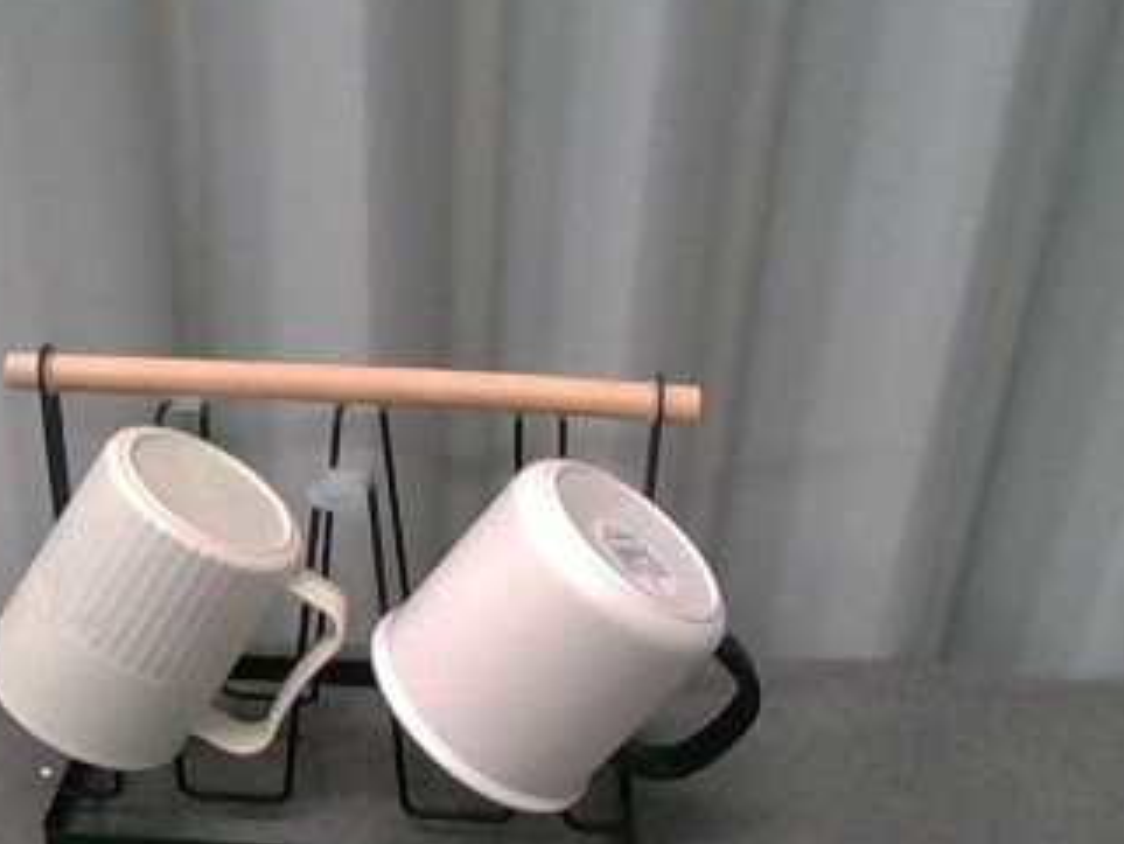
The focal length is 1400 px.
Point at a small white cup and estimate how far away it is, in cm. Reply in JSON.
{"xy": [572, 611], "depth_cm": 43.3}
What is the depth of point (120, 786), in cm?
56.9
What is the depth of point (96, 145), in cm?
57.4
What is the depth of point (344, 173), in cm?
57.9
